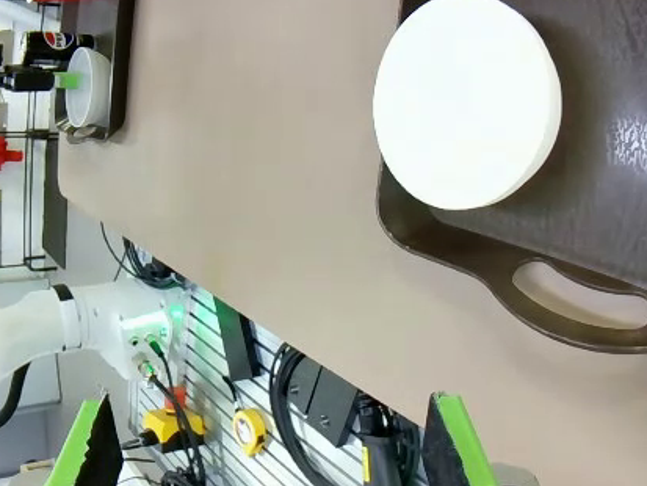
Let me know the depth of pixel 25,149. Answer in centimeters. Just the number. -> 390.9
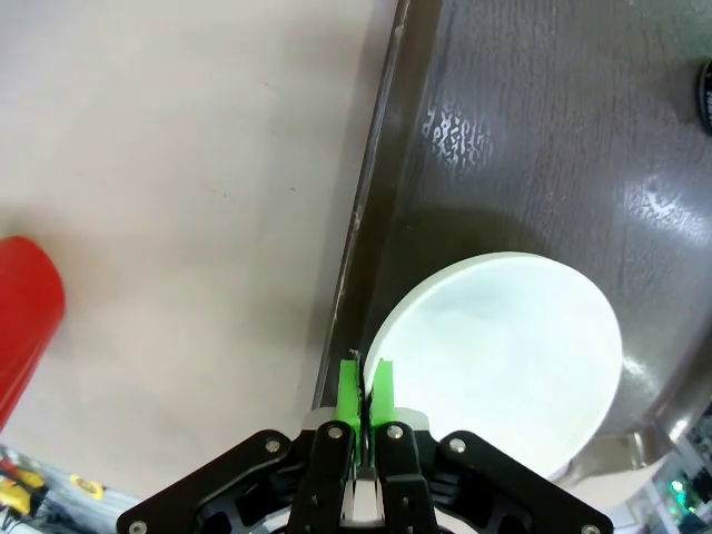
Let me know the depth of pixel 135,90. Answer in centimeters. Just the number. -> 14.3
